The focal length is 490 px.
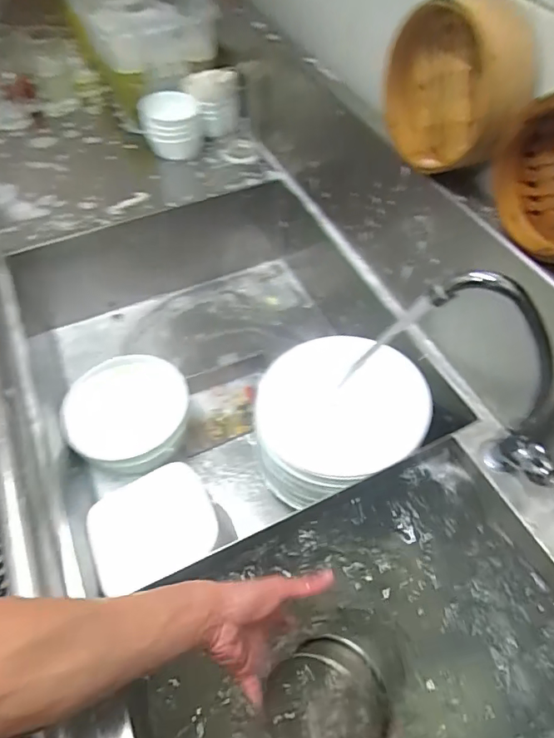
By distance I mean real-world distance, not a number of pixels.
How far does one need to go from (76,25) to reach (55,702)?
1350 mm

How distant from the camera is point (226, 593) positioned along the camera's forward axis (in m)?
0.483

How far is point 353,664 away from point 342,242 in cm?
59.2

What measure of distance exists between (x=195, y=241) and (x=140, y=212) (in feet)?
0.428

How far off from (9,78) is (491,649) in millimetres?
1389

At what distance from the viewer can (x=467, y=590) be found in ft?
1.828

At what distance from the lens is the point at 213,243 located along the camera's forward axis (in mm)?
1006

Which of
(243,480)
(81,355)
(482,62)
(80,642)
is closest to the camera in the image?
(80,642)

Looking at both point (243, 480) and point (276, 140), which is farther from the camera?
point (276, 140)

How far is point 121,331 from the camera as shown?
98.1cm

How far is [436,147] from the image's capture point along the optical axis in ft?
1.919

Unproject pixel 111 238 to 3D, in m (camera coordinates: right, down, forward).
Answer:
(-0.302, -0.240, 0.912)

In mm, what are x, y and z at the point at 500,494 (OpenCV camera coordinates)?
(271, 151, 592)

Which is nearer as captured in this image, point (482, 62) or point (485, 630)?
point (482, 62)

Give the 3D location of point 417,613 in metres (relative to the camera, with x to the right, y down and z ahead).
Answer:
(0.156, 0.272, 0.549)

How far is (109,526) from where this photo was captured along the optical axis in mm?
656

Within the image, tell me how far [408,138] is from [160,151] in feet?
1.895

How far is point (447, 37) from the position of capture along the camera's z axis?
557mm

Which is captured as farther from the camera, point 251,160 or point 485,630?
point 251,160

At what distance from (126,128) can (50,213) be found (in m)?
0.292

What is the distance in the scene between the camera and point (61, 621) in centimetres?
36.8

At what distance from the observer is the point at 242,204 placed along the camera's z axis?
95.7 centimetres

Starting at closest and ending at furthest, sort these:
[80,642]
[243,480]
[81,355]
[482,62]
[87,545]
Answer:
[80,642] < [482,62] < [87,545] < [243,480] < [81,355]
